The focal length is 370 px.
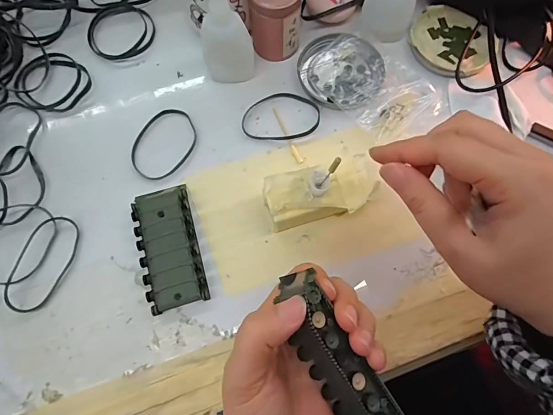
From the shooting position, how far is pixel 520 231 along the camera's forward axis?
0.174 metres

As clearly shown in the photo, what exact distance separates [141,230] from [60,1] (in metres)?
0.257

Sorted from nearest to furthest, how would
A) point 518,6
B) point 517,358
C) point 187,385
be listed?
point 517,358
point 187,385
point 518,6

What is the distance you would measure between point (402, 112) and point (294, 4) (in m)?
0.131

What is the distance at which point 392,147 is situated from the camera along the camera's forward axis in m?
0.211

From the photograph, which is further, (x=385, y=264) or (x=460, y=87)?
(x=460, y=87)

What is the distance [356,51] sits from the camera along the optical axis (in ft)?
1.122

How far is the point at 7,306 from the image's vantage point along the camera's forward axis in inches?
11.20

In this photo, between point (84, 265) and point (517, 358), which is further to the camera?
point (84, 265)

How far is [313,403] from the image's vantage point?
21.9 cm

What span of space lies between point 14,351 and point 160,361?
0.108 metres

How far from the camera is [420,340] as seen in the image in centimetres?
27.5

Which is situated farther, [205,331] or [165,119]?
[165,119]

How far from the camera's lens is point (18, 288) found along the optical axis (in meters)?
0.288

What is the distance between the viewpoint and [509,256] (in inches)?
7.09

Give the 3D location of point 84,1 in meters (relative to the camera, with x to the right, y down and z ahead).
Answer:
(-0.192, -0.206, 0.365)

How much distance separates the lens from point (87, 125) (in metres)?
0.329

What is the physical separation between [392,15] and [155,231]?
27.9 centimetres

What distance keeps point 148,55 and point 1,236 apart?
0.202m

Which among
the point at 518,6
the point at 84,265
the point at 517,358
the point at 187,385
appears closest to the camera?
the point at 517,358

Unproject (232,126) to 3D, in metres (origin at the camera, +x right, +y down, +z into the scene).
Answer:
(-0.039, -0.072, 0.326)

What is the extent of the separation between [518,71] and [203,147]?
0.979 ft

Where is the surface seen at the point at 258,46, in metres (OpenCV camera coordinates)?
(-0.017, -0.154, 0.346)
